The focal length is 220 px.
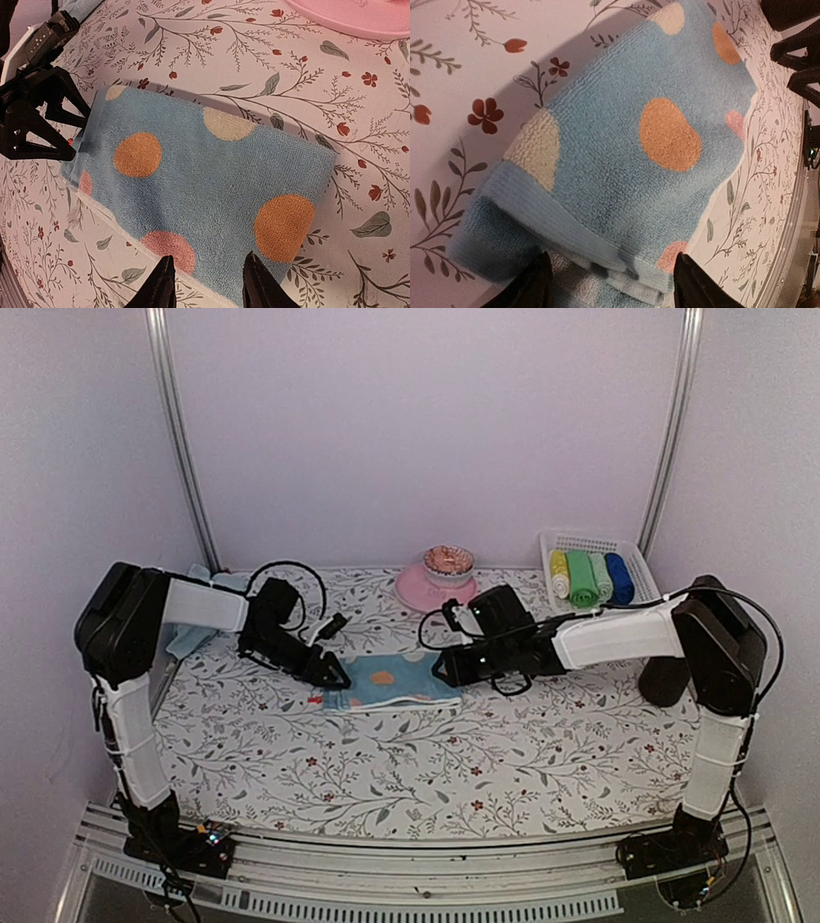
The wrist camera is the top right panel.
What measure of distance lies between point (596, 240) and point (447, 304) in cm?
8.2

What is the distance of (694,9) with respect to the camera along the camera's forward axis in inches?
5.98

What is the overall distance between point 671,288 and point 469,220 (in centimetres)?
11.8

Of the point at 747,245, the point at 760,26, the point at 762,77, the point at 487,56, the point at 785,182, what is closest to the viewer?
the point at 487,56

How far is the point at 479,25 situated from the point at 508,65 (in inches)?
1.16

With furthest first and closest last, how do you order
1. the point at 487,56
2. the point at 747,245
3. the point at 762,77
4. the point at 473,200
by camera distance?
the point at 762,77
the point at 747,245
the point at 487,56
the point at 473,200

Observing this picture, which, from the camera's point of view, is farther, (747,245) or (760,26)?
(760,26)

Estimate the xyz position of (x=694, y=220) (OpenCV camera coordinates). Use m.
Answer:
(0.051, 0.043, 0.135)

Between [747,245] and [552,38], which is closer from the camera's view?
[552,38]

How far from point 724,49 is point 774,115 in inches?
7.43

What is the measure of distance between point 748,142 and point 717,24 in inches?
5.15

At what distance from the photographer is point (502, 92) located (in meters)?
0.094

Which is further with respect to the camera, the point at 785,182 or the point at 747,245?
the point at 785,182

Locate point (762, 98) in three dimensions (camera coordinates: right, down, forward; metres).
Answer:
(0.209, -0.077, 0.263)

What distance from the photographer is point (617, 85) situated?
10.2 cm

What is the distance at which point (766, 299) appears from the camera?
26.5 centimetres

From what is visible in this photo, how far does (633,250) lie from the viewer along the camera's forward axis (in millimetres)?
105

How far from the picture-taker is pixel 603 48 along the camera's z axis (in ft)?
0.412

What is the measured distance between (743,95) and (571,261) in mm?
203

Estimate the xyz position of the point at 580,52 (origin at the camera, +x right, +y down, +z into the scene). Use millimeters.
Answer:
(-20, -57, 117)

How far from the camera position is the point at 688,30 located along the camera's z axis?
0.482 feet

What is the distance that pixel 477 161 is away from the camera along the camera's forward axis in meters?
0.086

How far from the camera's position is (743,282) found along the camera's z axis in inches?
8.25
